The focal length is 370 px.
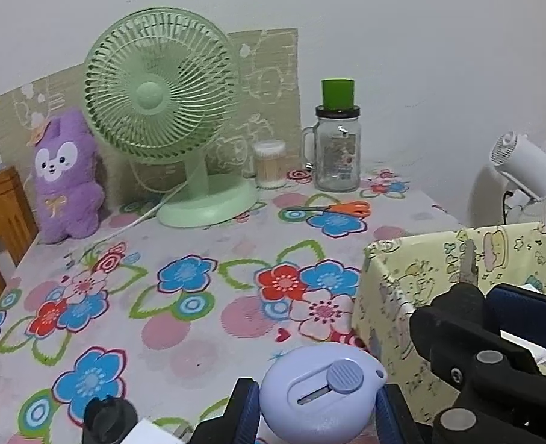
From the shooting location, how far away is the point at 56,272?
1.619 feet

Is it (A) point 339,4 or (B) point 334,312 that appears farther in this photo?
(A) point 339,4

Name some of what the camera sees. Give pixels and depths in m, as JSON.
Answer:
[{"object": "black plug adapter", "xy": [106, 419], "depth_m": 0.249}, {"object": "green desk fan", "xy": [164, 109], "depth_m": 0.434}, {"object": "green lid", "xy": [338, 94], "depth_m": 0.555}, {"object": "round lilac box cutter", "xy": [320, 395], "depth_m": 0.108}, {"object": "cotton swab tub", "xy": [270, 163], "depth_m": 0.644}, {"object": "purple plush", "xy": [64, 175], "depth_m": 0.549}]

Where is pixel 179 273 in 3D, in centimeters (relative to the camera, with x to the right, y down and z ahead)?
(-11.6, 6.1, 44.8)

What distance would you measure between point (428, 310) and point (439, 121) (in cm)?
75.2

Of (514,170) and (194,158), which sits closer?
(194,158)

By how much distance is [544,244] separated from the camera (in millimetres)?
287

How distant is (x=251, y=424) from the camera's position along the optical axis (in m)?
0.096

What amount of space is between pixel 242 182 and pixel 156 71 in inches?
10.64

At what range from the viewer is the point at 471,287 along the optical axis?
5.44 inches

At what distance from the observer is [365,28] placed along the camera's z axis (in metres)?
0.638

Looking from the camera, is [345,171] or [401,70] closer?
[345,171]

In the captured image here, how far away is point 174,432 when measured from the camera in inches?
9.81

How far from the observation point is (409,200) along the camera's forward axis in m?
0.576

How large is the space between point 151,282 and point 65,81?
43.2cm

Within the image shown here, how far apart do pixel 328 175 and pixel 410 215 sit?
0.153 m

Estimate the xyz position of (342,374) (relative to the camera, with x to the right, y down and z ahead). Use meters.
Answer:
(0.022, 0.049, 0.112)

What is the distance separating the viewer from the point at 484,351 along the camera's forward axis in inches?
3.09
